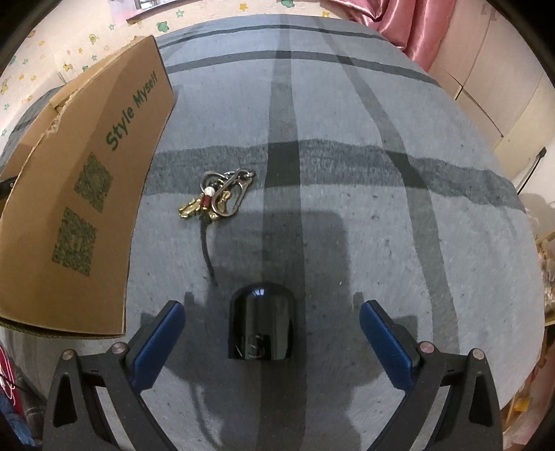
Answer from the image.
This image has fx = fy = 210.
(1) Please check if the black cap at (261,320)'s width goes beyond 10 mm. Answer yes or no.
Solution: yes
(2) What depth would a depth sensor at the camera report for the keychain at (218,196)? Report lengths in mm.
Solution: 154 mm
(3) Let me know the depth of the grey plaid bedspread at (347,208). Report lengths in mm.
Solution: 147 mm
